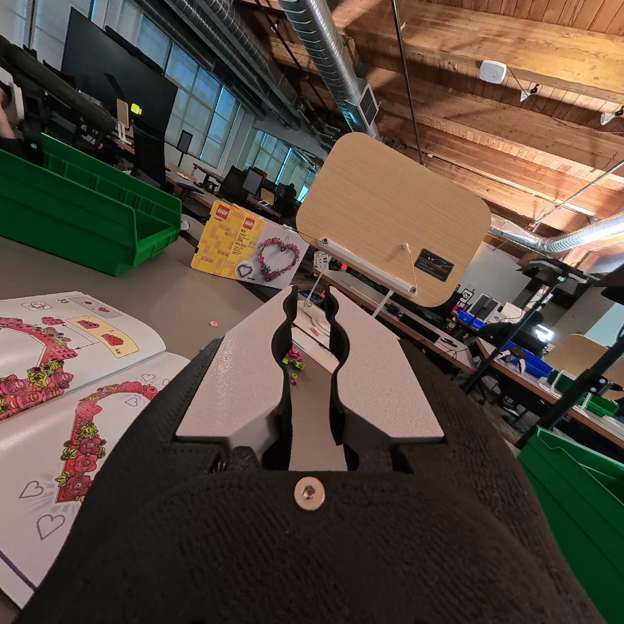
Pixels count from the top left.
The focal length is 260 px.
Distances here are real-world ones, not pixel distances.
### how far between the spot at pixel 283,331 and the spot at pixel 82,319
25.8 cm

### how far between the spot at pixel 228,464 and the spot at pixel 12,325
27.3 cm

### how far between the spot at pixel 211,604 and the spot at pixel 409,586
2.9 cm

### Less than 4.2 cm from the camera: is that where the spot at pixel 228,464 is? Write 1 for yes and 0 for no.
0

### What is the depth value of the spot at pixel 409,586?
4.0 cm

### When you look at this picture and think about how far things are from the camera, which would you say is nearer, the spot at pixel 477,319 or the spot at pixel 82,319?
the spot at pixel 82,319

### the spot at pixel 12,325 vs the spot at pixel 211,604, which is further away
the spot at pixel 12,325

